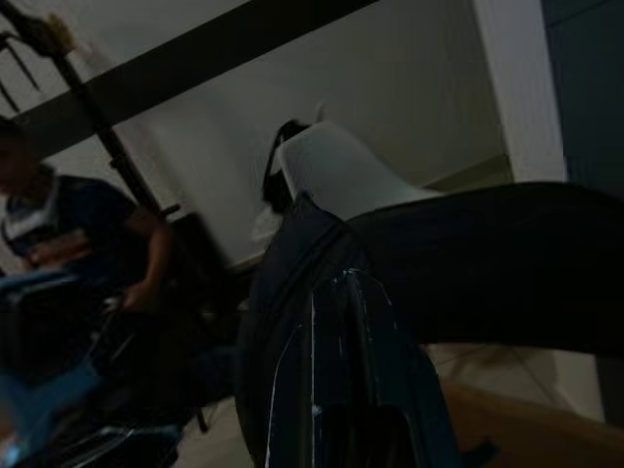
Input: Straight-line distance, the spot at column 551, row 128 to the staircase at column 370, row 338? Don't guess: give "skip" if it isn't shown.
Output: skip
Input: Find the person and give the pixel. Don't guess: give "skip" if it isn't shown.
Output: column 67, row 235
